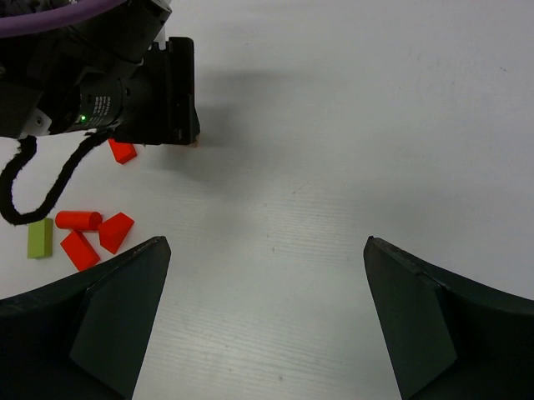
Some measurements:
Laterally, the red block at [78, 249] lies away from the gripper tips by 23 centimetres to the left.
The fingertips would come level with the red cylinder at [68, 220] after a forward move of 16 centimetres.
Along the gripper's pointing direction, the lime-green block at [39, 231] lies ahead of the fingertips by 16 centimetres.
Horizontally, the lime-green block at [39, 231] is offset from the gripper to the left.
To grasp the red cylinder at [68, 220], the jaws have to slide left.
